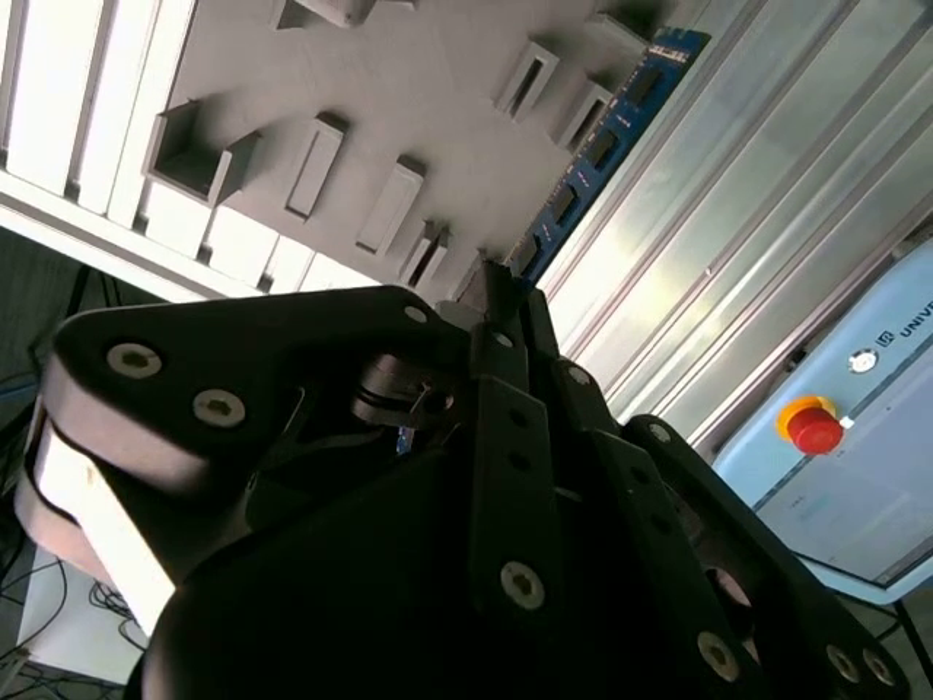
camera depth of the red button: 35.1cm.
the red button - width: 3.0cm.
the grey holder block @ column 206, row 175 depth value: 30.6cm.
